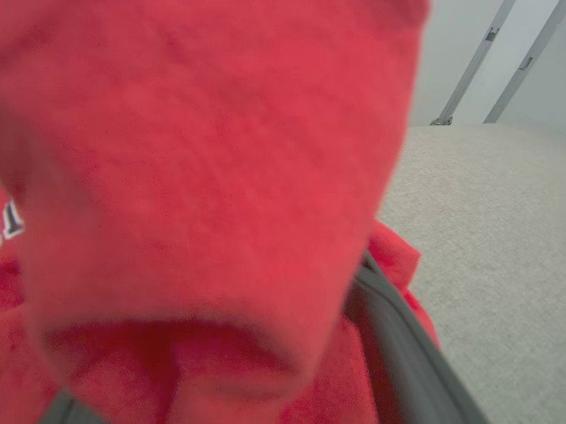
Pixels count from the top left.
Please tell me whether the spot at pixel x=503, y=347 or the spot at pixel x=539, y=256 is farther from the camera.
Answer:
The spot at pixel x=539, y=256
Depth estimate for the spot at pixel x=535, y=245, please.
Answer:
9.9 inches
How far back from the lens is the spot at pixel x=556, y=91?
Answer:
27.7 inches
Estimate how far from the lens the spot at pixel x=525, y=31 is.
Answer:
29.8 inches
What depth does the camera see the spot at pixel x=490, y=217 at?
Answer:
10.5 inches
What distance separates the spot at pixel x=433, y=239 from the camera?
Answer:
9.1 inches
